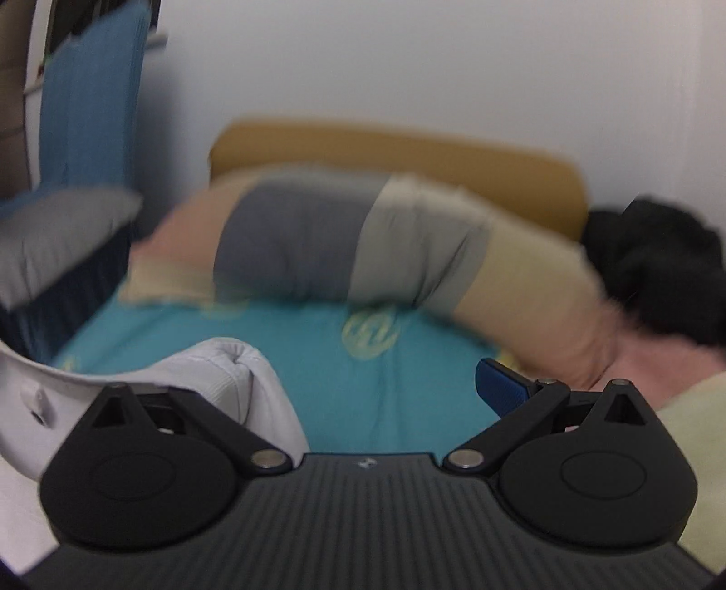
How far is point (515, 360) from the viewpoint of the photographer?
34.5 cm

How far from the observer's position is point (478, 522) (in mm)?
40

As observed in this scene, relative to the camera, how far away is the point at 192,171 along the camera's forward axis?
30.82 inches

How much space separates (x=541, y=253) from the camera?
391 mm

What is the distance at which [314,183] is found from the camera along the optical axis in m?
0.43

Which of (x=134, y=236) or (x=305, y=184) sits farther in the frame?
(x=134, y=236)

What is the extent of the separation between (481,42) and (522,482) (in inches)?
30.77

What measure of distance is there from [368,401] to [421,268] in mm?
163

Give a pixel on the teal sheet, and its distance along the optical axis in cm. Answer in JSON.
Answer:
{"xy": [327, 363], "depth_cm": 31.4}

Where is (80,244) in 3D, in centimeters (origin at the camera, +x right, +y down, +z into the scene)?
(-55.2, -7.4, 46.4)

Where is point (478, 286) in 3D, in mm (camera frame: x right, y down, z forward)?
(121, 3, 359)

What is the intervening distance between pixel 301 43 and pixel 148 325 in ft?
2.18

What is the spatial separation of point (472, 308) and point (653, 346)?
0.874 feet

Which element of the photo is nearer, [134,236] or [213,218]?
[213,218]

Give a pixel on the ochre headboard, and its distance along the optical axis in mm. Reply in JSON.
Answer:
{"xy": [399, 145], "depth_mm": 611}

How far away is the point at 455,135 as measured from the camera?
0.66 metres

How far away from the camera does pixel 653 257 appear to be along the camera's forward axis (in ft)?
1.12

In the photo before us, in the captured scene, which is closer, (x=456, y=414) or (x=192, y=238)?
(x=456, y=414)

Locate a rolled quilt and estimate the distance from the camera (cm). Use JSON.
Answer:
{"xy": [318, 236], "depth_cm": 37.2}

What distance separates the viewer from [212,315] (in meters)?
0.35
